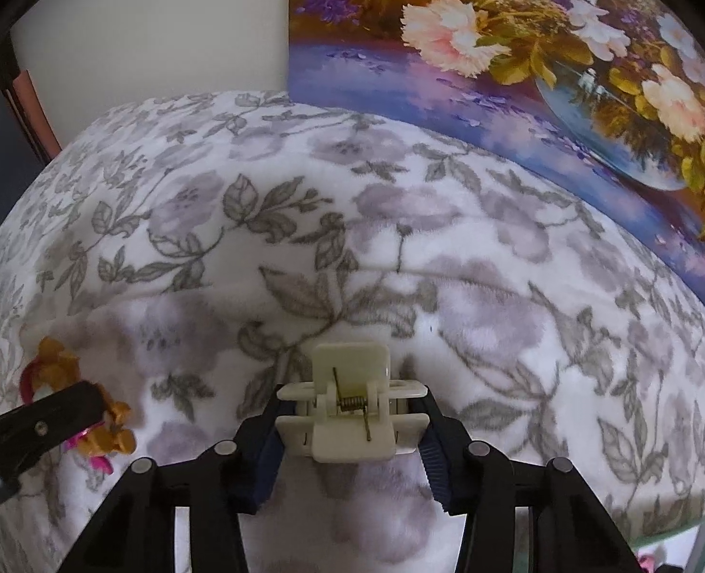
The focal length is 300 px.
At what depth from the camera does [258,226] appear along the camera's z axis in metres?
0.173

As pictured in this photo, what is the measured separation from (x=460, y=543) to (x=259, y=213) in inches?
8.36

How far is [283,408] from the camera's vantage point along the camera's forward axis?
3.56 inches

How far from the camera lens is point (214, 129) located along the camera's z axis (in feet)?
0.807

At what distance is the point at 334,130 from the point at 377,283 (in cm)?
16.6

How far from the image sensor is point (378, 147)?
0.216 meters

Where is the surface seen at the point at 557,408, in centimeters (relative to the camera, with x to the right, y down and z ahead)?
(10.8, 6.0, 11.6)

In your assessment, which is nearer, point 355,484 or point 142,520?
point 142,520

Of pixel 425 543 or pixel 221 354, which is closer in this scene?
pixel 425 543

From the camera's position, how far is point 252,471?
0.064 metres

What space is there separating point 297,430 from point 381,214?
0.134m

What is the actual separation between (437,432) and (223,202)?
18.8cm

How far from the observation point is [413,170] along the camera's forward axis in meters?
0.201

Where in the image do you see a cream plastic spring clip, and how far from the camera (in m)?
[351, 423], 0.076 m

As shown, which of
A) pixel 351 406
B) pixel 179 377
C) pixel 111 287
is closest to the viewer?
pixel 351 406

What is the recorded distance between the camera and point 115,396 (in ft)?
0.382

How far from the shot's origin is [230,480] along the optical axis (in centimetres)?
6.1

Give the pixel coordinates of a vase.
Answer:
(599, 129)

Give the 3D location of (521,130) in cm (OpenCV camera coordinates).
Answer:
(14.2, -13.6, 19.5)
